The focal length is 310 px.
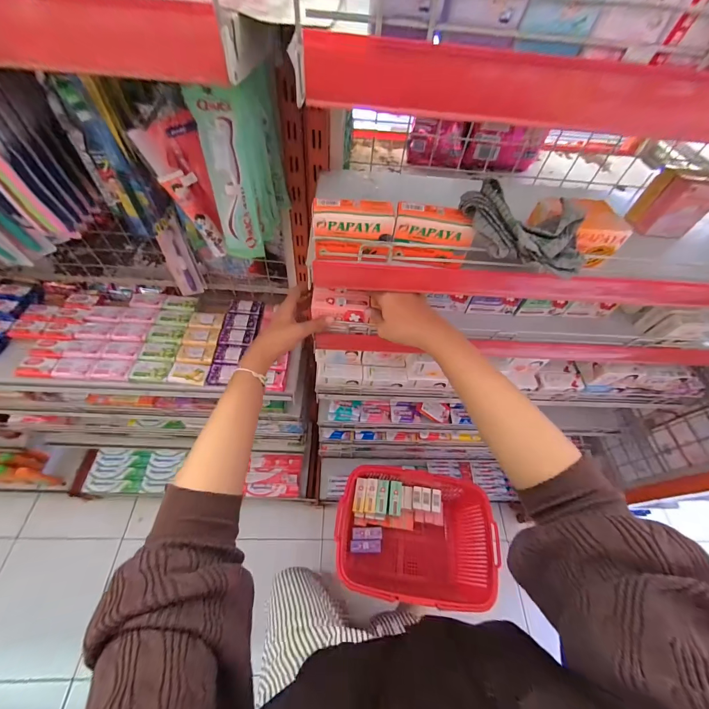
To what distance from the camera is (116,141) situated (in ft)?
1.269

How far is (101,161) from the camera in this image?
395 millimetres

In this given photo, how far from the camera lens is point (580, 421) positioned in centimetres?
89.0

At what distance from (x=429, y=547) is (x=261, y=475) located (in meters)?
0.677

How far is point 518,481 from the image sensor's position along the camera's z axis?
1.072 feet

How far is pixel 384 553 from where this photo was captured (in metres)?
0.963

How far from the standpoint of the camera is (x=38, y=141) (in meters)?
0.425

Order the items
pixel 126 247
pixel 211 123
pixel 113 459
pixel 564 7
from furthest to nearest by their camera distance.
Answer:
pixel 113 459, pixel 126 247, pixel 211 123, pixel 564 7

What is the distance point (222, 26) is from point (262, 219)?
27.4 cm

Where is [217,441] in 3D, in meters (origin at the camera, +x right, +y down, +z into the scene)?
(-0.161, 0.102, 0.363)

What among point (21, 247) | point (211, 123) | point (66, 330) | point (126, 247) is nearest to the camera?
point (211, 123)

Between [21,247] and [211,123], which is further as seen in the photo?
[21,247]

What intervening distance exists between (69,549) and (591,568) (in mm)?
1899

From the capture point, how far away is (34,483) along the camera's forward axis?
1223 millimetres

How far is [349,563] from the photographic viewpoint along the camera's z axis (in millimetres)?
934

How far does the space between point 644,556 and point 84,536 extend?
1.895 meters

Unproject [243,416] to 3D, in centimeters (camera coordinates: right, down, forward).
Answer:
(-14.1, 7.9, 39.3)

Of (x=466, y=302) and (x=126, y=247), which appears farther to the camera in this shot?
(x=126, y=247)

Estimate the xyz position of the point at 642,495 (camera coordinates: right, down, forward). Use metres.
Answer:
(0.850, 0.416, 0.915)

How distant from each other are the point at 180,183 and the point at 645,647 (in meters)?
0.653

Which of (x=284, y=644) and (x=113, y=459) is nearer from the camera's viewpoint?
(x=284, y=644)

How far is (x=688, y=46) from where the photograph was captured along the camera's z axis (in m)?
0.229

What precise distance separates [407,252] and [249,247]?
25.7 cm
